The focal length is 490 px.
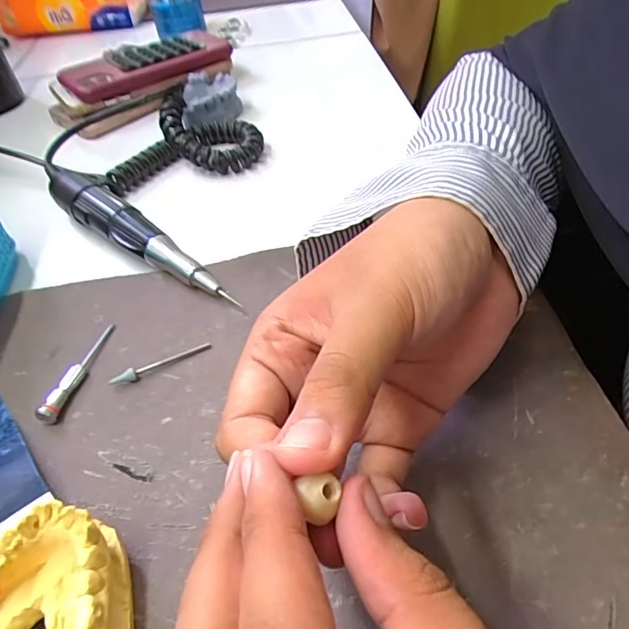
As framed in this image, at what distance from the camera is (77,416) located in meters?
0.22

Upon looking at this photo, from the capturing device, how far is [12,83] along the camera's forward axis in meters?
0.47

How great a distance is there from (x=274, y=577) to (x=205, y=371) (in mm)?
160

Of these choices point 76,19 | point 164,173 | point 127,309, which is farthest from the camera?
point 76,19

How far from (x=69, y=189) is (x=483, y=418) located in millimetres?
286

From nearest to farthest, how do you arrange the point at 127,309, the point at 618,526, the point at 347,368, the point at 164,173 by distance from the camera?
the point at 347,368
the point at 618,526
the point at 127,309
the point at 164,173

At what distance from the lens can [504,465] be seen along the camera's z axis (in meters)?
0.19

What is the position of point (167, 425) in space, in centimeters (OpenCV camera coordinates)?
(-6.5, 4.9, 21.4)

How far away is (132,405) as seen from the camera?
22.2 cm

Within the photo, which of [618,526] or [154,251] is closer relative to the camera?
[618,526]

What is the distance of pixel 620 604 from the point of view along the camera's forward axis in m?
0.16

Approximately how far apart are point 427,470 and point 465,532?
26 millimetres

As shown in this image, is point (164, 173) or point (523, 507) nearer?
point (523, 507)

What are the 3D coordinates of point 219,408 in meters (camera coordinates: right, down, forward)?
(-0.043, 0.042, 0.218)

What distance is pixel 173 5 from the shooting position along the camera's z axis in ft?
1.78

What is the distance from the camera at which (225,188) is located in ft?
1.19

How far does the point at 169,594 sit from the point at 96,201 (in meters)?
0.23

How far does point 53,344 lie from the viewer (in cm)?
25.2

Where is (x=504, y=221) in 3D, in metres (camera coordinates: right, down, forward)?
(0.066, -0.032, 0.170)

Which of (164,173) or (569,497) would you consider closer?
(569,497)

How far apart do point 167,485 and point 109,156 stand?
0.35 metres

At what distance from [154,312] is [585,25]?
0.846 feet

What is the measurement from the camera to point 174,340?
9.81 inches
